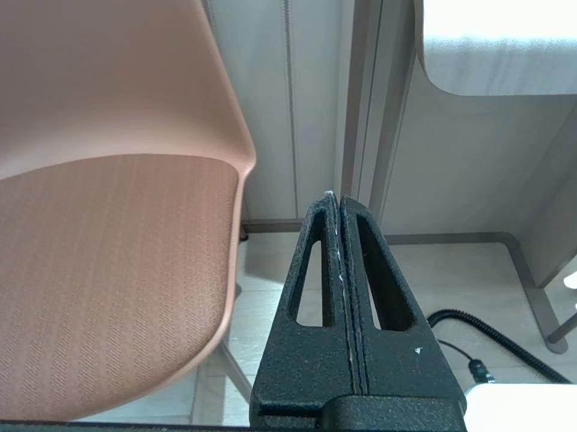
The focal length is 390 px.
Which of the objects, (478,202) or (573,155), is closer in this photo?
(573,155)

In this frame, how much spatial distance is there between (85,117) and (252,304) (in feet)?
1.864

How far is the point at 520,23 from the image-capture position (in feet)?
0.986

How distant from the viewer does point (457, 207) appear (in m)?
0.940

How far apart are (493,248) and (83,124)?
38.45 inches

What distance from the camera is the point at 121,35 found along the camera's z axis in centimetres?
48.6

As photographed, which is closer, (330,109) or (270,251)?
(330,109)

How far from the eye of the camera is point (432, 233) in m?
1.039

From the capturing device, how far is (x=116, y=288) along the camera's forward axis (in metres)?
0.427

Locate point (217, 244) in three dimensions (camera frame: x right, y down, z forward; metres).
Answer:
(-0.082, 0.033, 0.454)

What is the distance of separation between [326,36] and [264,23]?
4.09 inches

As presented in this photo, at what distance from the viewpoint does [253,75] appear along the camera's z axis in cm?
71.7

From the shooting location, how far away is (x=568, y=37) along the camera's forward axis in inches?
11.54

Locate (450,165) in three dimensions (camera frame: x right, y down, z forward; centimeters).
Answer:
(34.3, -10.6, 81.8)

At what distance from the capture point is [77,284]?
0.435m

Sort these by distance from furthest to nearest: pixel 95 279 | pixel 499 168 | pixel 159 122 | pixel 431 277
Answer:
1. pixel 431 277
2. pixel 499 168
3. pixel 159 122
4. pixel 95 279

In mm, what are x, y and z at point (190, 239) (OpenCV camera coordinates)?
(-115, 27, 462)

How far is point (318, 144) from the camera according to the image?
86.2 cm

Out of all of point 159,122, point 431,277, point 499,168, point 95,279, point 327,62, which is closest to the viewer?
point 95,279

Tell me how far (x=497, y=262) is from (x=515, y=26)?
832 mm

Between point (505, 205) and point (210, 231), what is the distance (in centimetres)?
77.4

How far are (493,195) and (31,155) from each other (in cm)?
91.3
